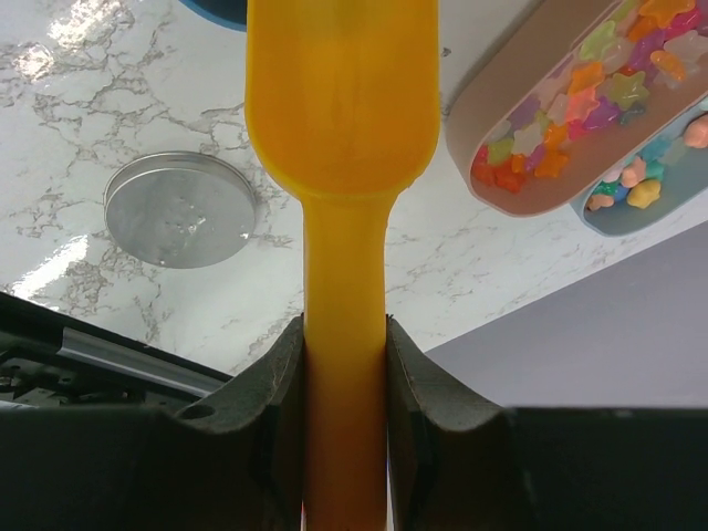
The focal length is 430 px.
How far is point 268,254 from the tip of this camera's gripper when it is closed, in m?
0.178

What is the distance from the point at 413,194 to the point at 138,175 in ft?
0.565

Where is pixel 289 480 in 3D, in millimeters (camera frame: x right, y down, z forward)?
(-12, 42, 84)

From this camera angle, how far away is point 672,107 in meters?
0.242

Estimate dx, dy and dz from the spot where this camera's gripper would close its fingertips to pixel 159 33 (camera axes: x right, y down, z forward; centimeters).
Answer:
(-8.1, -12.1, 3.6)

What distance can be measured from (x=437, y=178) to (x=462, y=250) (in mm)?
97

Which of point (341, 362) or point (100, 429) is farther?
point (341, 362)

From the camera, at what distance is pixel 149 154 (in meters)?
0.228

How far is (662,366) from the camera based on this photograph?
0.459m

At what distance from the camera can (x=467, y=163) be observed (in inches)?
9.19

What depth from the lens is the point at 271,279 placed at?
338 millimetres

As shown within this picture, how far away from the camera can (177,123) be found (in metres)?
0.219

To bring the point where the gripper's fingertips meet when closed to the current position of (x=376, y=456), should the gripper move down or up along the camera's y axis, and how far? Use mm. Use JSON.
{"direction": "down", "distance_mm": 26}

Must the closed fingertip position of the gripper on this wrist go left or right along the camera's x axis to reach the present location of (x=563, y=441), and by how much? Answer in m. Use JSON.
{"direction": "right", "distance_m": 0.018}

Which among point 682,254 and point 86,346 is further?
point 682,254

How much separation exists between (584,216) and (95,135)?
0.317 metres

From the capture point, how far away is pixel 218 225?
265 mm

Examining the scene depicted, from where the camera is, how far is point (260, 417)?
0.066 m

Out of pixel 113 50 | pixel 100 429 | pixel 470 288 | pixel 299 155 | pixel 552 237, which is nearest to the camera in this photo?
pixel 100 429

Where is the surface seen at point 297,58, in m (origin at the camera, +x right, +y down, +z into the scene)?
(-0.011, -0.043, 0.088)

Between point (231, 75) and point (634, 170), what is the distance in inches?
11.06

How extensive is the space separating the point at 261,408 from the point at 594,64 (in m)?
0.262

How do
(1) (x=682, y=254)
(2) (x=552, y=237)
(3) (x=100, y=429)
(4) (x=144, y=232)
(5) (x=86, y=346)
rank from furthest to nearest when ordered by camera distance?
(1) (x=682, y=254) > (2) (x=552, y=237) > (5) (x=86, y=346) > (4) (x=144, y=232) > (3) (x=100, y=429)

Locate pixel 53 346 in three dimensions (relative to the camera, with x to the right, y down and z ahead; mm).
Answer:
(-236, 63, 338)

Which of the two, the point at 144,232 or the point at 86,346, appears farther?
the point at 86,346

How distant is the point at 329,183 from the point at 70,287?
27.5cm

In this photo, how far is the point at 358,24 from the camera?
8.8 cm
